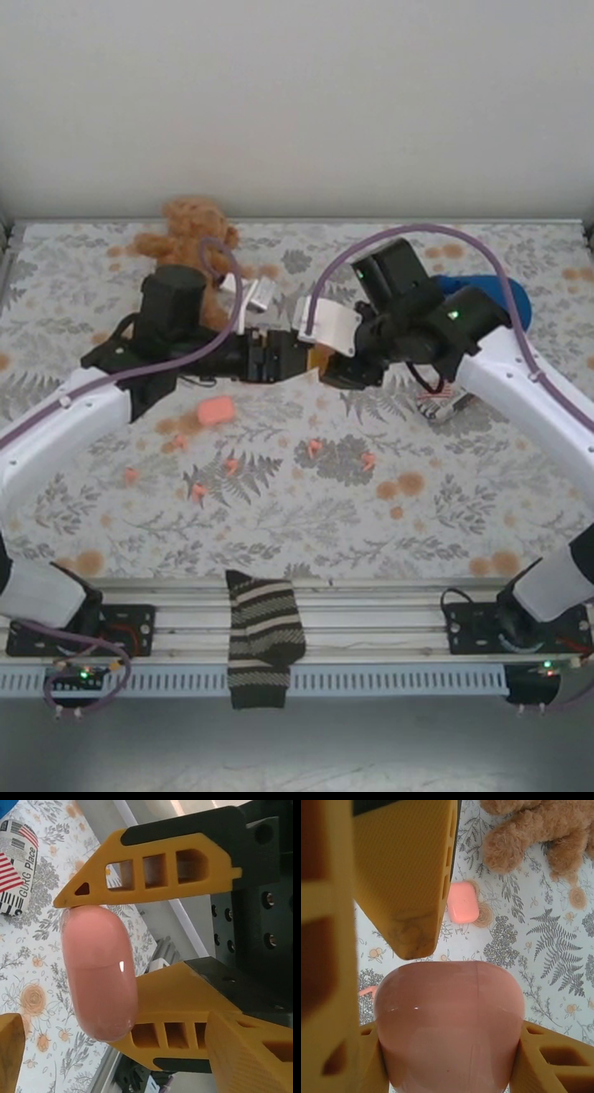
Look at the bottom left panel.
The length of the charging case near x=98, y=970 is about 43 mm.
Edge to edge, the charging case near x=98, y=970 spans 21 mm.
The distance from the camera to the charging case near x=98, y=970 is 80 mm.
